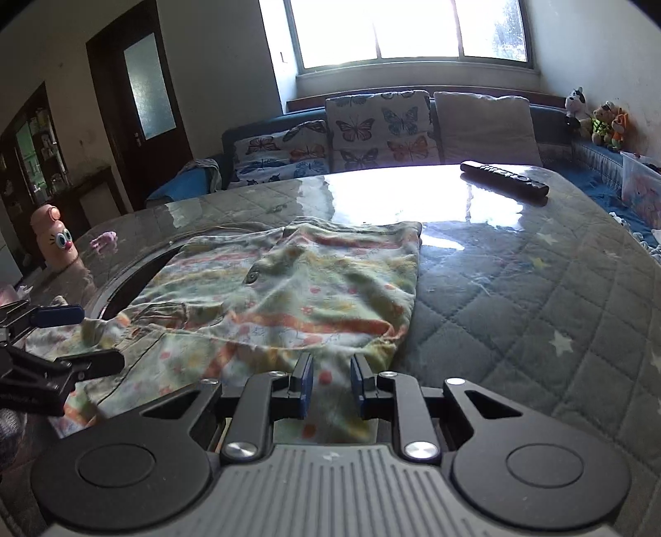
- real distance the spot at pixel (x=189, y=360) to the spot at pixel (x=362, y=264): 7.0 inches
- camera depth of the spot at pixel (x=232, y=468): 1.9 inches
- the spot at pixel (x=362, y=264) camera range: 11.6 inches
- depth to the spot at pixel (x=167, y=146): 89.6 inches
